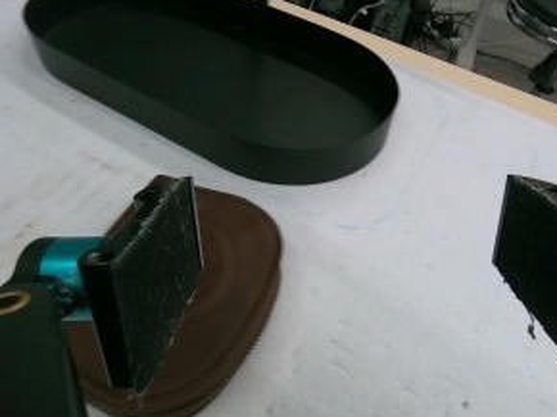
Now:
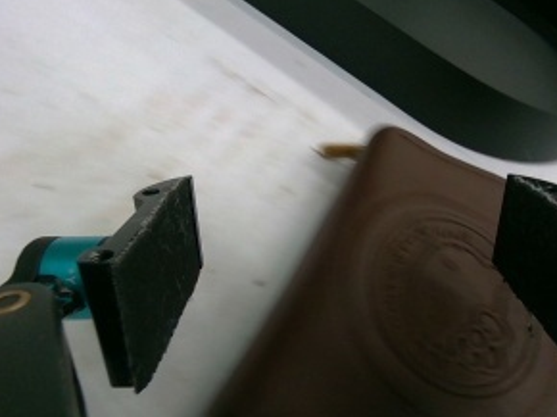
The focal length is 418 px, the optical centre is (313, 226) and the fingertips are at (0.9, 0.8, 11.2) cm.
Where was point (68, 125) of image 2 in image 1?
out of view
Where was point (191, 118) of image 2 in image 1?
[59, 189]
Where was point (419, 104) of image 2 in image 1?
[224, 159]
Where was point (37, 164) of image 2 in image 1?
out of view
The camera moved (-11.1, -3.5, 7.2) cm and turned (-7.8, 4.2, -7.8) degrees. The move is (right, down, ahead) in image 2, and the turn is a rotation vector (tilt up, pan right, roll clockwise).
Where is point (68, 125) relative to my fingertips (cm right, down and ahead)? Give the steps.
Same point in image 1: out of view, so can't triangulate
Depth ≈ 13.0 cm
Right of the camera = (x - centre x) * depth / focal length = (68 - 313) * 13.0 / 418 = -7.6 cm
Down from the camera = (y - centre y) * depth / focal length = (125 - 226) * 13.0 / 418 = -3.1 cm
From the fingertips = (right, down, depth) - fingertips = (-7.6, -3.1, 13.0) - (0.9, 0.8, 11.2) = (-8.5, -3.9, 1.8) cm
Between the fingers? no
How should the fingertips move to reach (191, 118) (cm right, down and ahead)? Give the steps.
Same point in image 1: (59, 189)
Lens distortion: small
Without the rotation = (59, 189) rotated by (7.8, -4.2, 7.8) degrees = (19, 88)
Shift in x = 19 - 191 = -172 px
Pixels from centre = 19 - 313 = -294 px
Depth = (focal length * move right - pixels from centre * move ahead) / shift = (418 * (-11.1) - (-294) * 7.2) / (-172) = (-4639.8 - (-2116.8)) / (-172) = -2523 / (-172) = 14.7 cm
Right of the camera = (x - centre x) * depth / focal length = (191 - 313) * 14.7 / 418 = -4.3 cm
Down from the camera = (y - centre y) * depth / focal length = (118 - 226) * 14.7 / 418 = -3.8 cm
From the fingertips = (right, down, depth) - fingertips = (-4.3, -3.8, 14.7) - (0.9, 0.8, 11.2) = (-5.2, -4.6, 3.5) cm
Between the fingers? no
